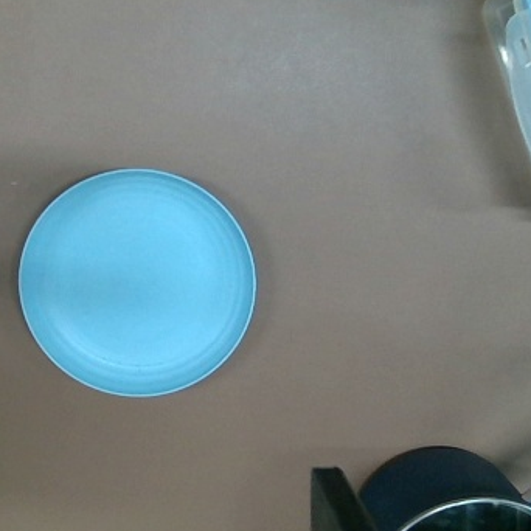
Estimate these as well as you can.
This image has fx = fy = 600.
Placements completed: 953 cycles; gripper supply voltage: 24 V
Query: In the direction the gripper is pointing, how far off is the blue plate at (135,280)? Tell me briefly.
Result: 36.2 centimeters or so.
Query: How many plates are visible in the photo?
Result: There is one plate visible.
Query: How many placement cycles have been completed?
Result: 953 cycles
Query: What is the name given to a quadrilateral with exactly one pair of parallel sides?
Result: A trapezoid (or trapezium)
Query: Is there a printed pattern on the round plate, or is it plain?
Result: The plate is plain, with no printed pattern.
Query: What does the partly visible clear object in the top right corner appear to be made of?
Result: It appears to be made of clear plastic or glass, with a light blue part.
